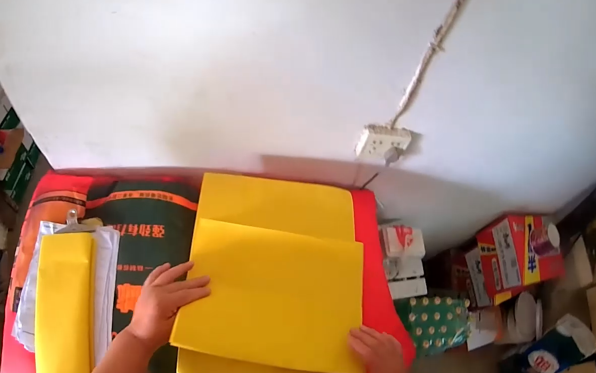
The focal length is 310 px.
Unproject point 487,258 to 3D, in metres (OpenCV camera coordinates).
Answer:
(0.895, 0.314, 1.234)

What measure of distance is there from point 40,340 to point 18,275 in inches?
7.75

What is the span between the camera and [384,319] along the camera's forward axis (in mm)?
571

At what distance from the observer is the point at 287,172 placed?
76.6 centimetres

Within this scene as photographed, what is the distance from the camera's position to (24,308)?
43.4 centimetres

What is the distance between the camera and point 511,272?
1078 mm

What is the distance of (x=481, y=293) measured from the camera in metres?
1.280

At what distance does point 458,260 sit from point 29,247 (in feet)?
5.693

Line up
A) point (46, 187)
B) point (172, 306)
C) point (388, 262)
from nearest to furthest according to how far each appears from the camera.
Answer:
point (172, 306), point (46, 187), point (388, 262)

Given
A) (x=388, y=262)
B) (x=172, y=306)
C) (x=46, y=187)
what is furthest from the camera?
(x=388, y=262)

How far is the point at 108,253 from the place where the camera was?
550 mm

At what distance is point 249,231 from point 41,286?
1.517ft

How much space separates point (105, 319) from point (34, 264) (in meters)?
0.229

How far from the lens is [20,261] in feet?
1.625

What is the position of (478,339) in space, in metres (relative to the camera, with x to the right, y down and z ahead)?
(1.033, 0.814, 1.367)

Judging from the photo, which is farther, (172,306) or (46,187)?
(46,187)

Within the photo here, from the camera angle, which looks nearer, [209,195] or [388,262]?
[209,195]

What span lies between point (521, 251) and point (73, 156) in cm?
161.6

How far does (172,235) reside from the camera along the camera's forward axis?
0.619 m

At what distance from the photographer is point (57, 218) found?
56.7 centimetres

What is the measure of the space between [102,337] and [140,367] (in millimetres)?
204

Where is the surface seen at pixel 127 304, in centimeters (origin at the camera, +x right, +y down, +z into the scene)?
(-34.2, 23.2, 52.5)
